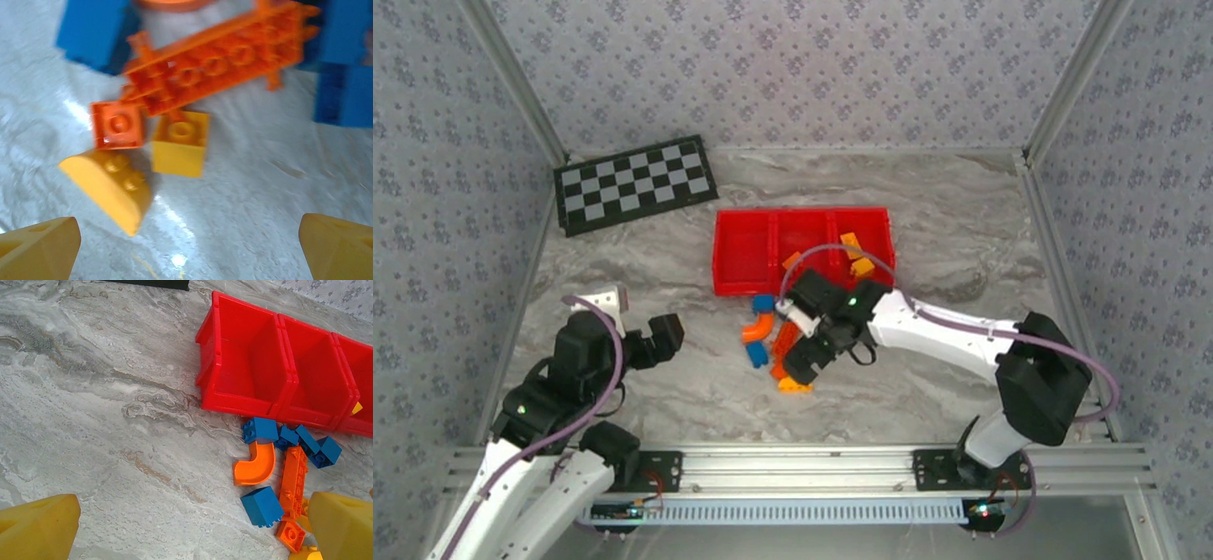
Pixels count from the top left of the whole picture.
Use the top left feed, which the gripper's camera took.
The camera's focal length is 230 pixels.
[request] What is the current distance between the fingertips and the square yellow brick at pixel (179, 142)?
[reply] 0.05 metres.
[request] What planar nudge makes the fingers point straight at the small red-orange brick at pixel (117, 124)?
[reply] Left 0.05 metres, up 0.02 metres.
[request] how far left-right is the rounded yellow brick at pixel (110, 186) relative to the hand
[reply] Left 0.05 metres.
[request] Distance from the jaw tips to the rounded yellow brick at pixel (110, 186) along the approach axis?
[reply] 0.04 metres.
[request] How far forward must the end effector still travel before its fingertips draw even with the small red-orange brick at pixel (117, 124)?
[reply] 0.07 metres.
